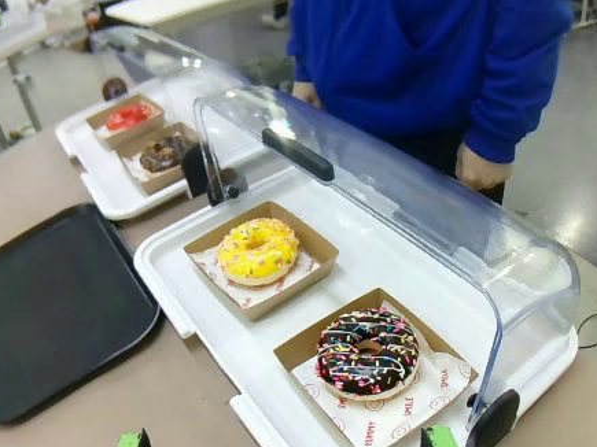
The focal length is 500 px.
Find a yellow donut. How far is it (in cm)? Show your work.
Position in the image: (260, 250)
Opposite edges: (222, 270), (293, 234)
Size in the image = sqrt((293 - 222)**2 + (270 - 234)**2) = 80 px
True size ~ 9.0 cm
Depth = focal length * true size / size in the image = 500 * 9.0 / 80 = 56.2 cm
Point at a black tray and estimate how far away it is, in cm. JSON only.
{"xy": [56, 305], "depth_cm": 58.2}
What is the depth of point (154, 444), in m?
0.438
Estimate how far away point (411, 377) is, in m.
0.424
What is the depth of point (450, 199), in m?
0.365
